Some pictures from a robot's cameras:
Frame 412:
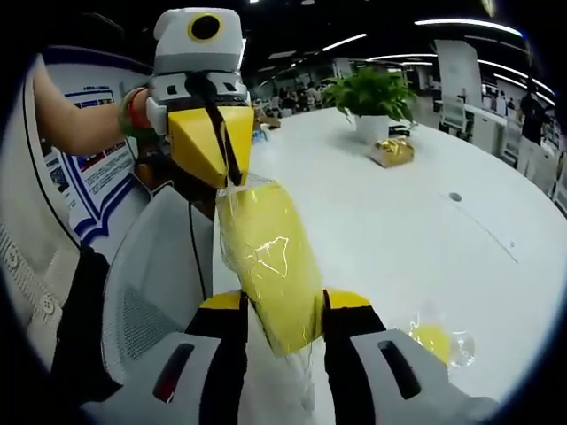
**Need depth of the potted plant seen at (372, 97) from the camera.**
547mm

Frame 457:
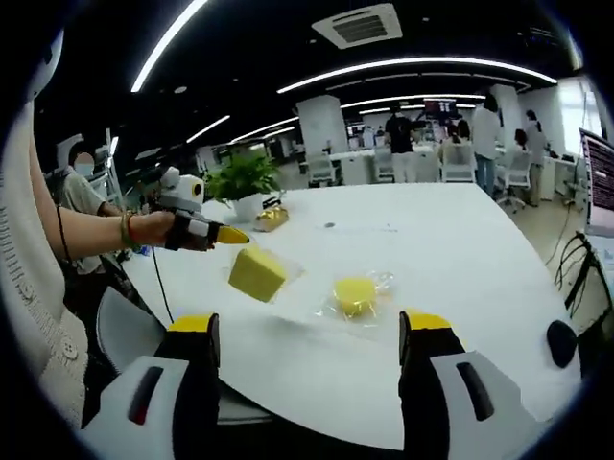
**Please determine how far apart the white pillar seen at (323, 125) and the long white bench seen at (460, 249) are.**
5588mm

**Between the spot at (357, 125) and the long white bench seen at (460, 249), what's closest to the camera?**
the long white bench seen at (460, 249)

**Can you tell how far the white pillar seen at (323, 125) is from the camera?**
5187mm

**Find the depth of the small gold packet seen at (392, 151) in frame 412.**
491mm

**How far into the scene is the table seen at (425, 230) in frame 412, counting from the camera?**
298mm

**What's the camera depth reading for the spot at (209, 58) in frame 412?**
108mm

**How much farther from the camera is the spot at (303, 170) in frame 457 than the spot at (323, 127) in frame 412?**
4026mm

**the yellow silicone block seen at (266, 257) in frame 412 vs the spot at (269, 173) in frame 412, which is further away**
the spot at (269, 173) in frame 412

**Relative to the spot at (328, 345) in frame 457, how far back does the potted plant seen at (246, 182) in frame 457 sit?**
613mm

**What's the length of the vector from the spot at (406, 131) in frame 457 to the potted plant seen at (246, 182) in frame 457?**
2538mm

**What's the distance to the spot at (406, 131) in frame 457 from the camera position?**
2404mm

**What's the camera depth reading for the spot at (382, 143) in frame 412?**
507mm

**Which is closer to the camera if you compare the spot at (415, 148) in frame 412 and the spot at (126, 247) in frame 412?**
the spot at (126, 247) in frame 412

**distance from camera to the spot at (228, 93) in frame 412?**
108mm

